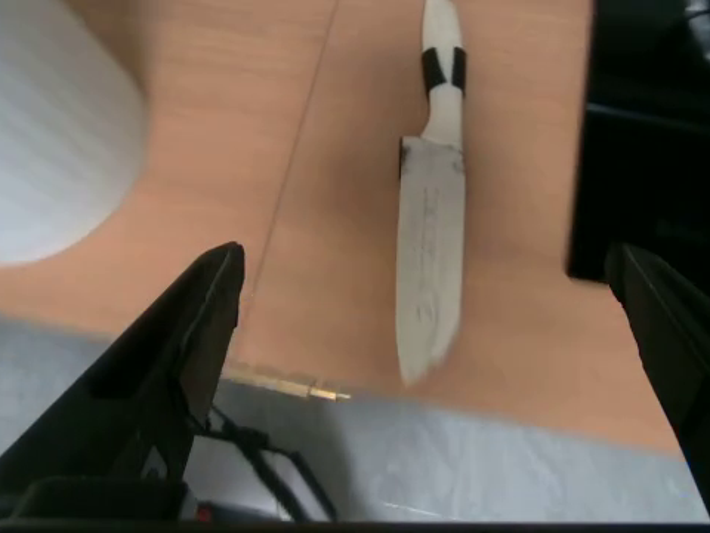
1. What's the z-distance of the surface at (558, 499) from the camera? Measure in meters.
0.970 m
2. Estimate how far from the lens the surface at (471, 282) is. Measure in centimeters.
31.4 cm
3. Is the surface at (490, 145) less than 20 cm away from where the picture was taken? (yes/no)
no
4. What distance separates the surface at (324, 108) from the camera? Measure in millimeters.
363 mm
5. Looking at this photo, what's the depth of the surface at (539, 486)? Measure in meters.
0.982 m
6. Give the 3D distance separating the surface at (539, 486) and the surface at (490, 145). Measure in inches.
35.3 in
